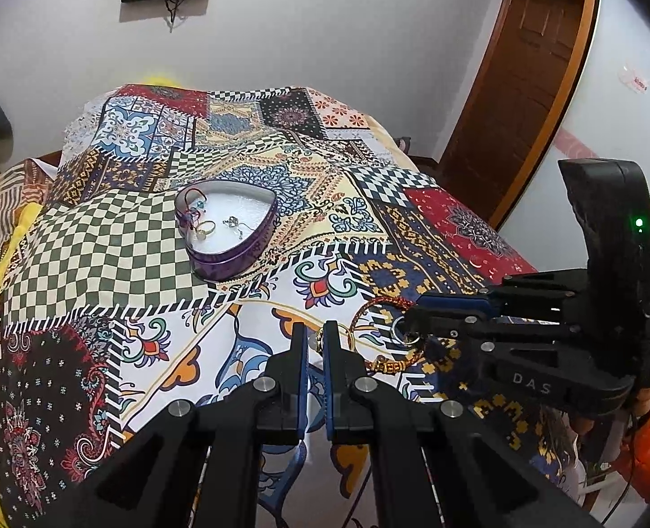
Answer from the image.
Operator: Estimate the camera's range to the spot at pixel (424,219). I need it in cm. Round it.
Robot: Approximately 33 centimeters
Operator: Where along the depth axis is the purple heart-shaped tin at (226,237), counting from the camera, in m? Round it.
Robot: Approximately 0.22 meters
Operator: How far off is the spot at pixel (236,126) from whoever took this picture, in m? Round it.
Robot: Approximately 0.57 meters
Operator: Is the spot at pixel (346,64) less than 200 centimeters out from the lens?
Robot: Yes
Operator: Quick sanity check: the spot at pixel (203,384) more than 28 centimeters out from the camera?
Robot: No
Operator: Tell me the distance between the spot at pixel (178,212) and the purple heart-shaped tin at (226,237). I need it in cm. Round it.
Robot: Approximately 6 centimeters
